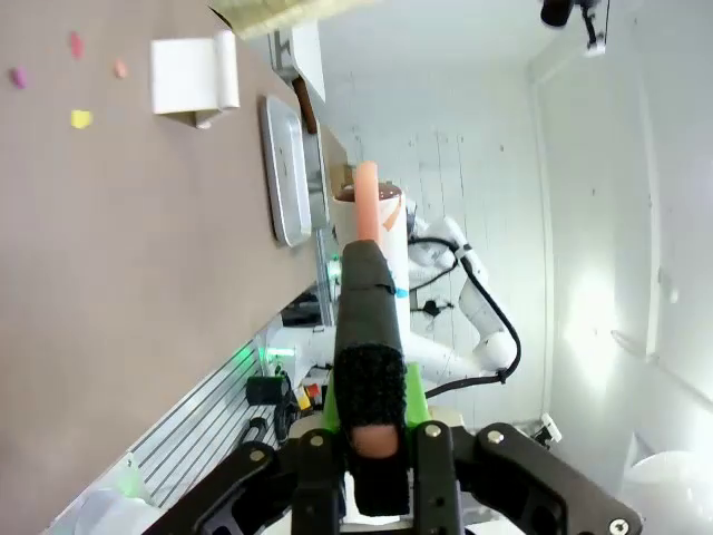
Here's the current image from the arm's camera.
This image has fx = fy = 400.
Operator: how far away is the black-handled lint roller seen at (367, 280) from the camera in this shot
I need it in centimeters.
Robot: Around 13.8 cm.
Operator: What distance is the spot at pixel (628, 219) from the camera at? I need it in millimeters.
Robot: I'd say 2401 mm.
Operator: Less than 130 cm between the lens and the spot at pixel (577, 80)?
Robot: No
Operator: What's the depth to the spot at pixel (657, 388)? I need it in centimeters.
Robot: I'd estimate 209.2 cm.
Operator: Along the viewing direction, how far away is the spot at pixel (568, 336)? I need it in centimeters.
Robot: Close to 368.1 cm.
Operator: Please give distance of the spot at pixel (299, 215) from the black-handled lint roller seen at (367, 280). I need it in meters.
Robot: I get 1.041 m.
